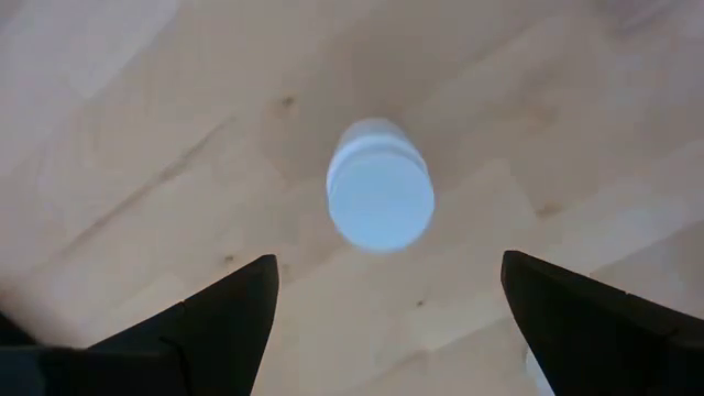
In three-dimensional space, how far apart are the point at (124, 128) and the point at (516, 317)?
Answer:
Roughly 0.198 m.
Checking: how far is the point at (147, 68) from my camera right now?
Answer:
I'd estimate 0.173 m.
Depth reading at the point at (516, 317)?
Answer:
About 0.099 m from the camera.
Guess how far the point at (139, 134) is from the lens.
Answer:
Estimated at 0.185 m.
